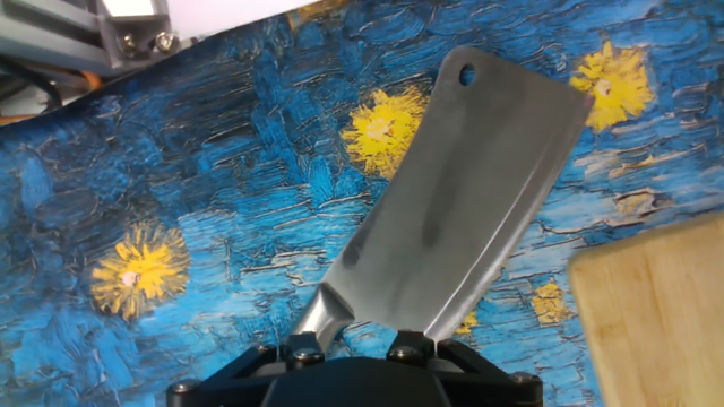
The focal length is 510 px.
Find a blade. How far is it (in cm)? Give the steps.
Pixel: (411, 275)
Endpoints: (386, 325), (527, 71)
Size in the image = √((527 - 386)² + (325 - 71)²) = 291 px
True size ≈ 16.5 cm
Depth = focal length × true size / size in the image = 510 × 16.5 / 291 = 28.9 cm
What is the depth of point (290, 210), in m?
0.30
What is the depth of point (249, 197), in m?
0.30
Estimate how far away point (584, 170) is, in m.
0.29
